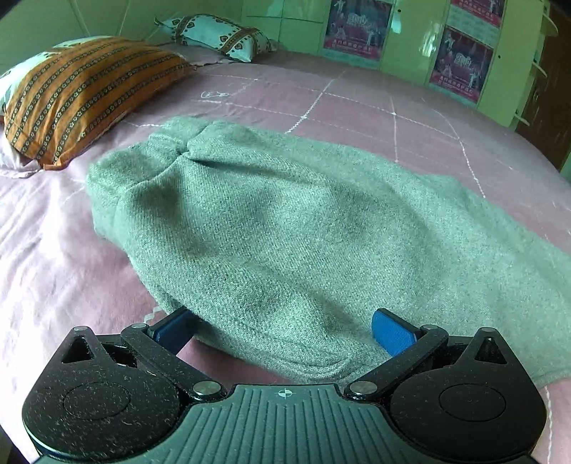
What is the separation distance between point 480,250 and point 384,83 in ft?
2.68

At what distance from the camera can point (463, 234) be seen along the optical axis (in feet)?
0.71

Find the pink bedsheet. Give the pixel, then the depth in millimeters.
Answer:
(375, 104), 514 millimeters

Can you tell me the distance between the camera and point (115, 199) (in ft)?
0.49

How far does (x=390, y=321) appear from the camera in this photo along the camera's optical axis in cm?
11.8

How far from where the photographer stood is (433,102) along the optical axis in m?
0.69

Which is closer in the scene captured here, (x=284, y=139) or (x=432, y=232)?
(x=432, y=232)

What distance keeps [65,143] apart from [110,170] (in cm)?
22.8

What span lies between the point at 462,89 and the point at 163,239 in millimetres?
2168

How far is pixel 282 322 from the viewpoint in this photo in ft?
0.43

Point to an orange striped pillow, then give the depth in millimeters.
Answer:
(85,96), 265 millimeters

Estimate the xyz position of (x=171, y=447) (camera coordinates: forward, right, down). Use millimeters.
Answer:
(39, -23, 41)

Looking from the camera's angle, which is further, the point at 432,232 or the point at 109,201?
the point at 432,232

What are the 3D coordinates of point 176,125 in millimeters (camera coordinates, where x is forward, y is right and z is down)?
(224, -102, -116)

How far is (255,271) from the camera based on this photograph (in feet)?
0.51

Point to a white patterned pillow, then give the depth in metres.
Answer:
[217, 36], 0.672 metres

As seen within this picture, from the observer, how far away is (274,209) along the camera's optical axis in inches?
7.54

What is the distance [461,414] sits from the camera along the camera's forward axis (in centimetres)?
4.3

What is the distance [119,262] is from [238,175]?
10.8 centimetres

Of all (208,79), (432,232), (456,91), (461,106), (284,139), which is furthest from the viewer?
(456,91)

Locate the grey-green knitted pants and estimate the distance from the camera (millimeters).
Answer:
(271,228), 184 millimeters
